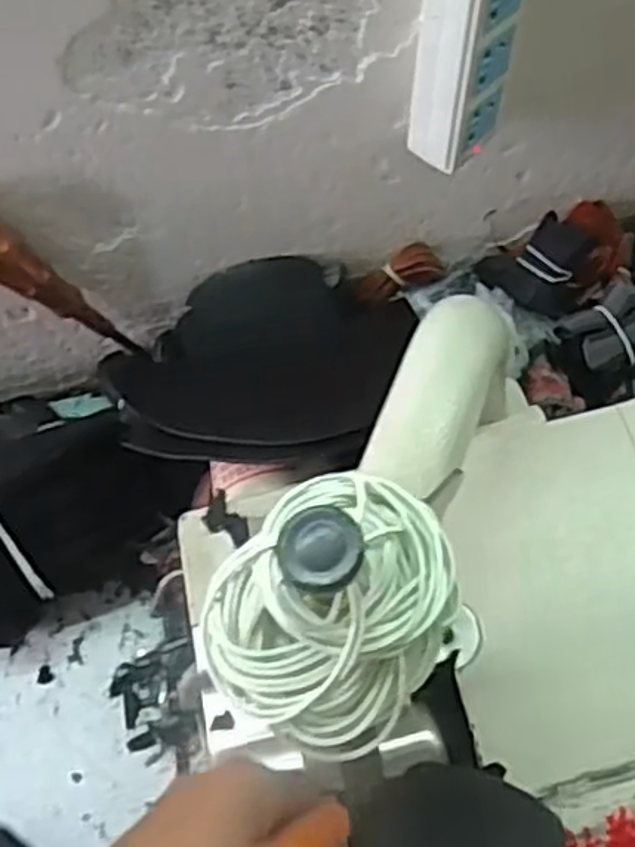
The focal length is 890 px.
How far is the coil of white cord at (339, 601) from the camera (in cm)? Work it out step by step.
Edges: (426, 502), (235, 712)
Real span ~ 8.0 cm
Apparent span = sqrt((426 - 235)**2 + (712 - 502)**2) = 284 px
Distance from the camera = focal length * real span / apparent span = 890 * 8.0 / 284 = 25.1 cm
